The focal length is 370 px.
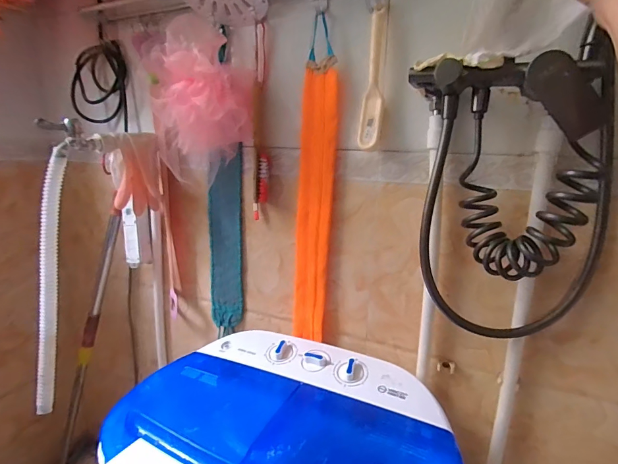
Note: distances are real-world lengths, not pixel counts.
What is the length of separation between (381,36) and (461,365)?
0.547 meters

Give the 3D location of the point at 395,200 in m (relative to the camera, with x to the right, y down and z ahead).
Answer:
(0.144, -0.052, 0.609)

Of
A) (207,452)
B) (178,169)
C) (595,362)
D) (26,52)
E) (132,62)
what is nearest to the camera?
(207,452)

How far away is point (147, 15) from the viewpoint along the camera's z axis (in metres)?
0.744

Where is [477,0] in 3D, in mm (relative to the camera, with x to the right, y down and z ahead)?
(189, -258, 410)

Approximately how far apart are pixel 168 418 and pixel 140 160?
48.5cm

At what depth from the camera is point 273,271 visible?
755 mm

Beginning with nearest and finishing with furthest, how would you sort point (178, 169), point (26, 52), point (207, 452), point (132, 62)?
point (207, 452), point (178, 169), point (132, 62), point (26, 52)

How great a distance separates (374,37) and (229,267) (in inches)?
20.24

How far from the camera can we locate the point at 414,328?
2.105 feet

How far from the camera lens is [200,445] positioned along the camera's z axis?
1.610 ft

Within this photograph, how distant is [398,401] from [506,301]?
0.735 feet

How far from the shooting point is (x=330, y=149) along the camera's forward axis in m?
0.629

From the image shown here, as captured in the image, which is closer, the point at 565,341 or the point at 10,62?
the point at 565,341

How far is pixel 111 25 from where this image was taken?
0.808 metres

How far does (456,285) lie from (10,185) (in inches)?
43.14

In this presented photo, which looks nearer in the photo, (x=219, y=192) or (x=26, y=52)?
(x=219, y=192)

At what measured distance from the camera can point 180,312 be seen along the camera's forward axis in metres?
0.889

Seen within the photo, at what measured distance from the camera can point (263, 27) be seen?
644 millimetres

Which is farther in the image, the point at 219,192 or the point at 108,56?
the point at 108,56

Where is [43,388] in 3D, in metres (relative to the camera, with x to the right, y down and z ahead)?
(-0.480, 0.282, 0.663)

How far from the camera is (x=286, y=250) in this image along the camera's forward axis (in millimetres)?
732

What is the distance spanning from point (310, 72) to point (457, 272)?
16.07 inches
